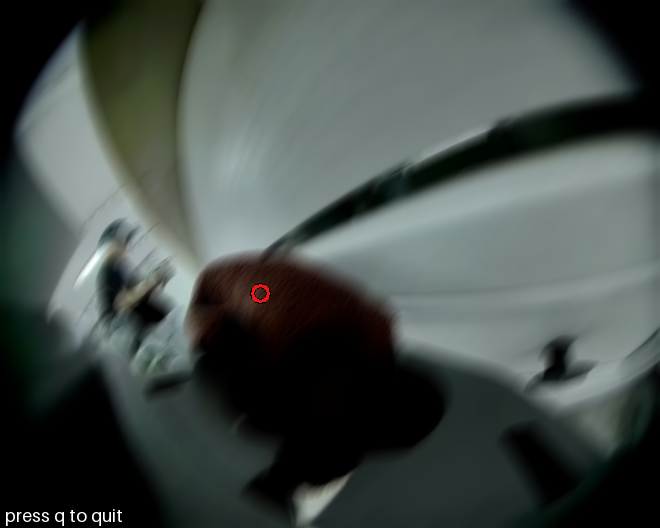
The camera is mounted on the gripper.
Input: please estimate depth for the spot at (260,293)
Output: Around 3.3 inches.
